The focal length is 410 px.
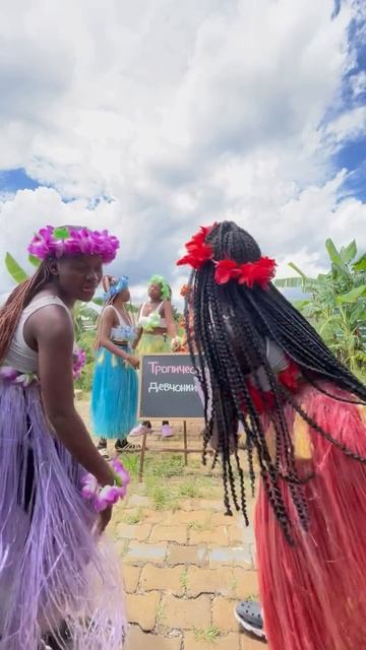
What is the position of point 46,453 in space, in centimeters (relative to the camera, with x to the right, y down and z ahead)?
(-47, 44, 143)

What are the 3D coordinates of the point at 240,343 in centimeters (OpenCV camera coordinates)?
(18, 6, 129)

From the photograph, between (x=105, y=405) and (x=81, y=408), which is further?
(x=81, y=408)

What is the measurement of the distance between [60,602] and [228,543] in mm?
1457

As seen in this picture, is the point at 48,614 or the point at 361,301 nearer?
the point at 48,614

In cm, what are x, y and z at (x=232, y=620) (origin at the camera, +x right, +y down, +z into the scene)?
(23, 139, 195)

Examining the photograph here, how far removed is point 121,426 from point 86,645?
2.86m

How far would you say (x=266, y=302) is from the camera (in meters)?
1.36

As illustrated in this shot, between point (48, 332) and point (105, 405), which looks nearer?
point (48, 332)

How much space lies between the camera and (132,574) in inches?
90.2

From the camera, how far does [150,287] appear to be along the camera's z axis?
4.95m

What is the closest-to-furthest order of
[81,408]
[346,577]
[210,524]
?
[346,577] → [210,524] → [81,408]

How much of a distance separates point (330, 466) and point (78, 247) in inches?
42.0

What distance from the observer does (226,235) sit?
1421 mm

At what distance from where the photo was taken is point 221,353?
4.26 ft

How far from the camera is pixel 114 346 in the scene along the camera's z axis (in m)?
4.05

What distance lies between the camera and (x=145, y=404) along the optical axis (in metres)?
3.93

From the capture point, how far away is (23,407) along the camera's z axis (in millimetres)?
1417

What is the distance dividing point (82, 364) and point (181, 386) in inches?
81.8

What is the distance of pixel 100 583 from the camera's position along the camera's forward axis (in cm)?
150

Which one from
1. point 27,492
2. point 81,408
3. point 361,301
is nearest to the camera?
point 27,492

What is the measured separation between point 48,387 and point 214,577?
1.65m

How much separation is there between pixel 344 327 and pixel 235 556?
7.45m
